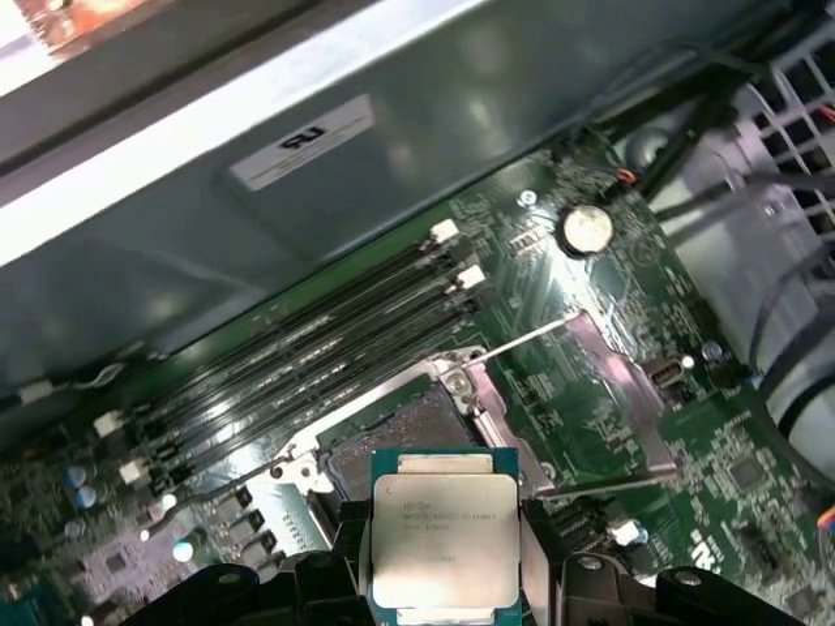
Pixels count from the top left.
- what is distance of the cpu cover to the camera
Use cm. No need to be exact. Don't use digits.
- twenty-one centimetres
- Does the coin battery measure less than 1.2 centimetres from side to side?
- no
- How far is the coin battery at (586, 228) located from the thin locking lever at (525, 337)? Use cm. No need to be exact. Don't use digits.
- five centimetres
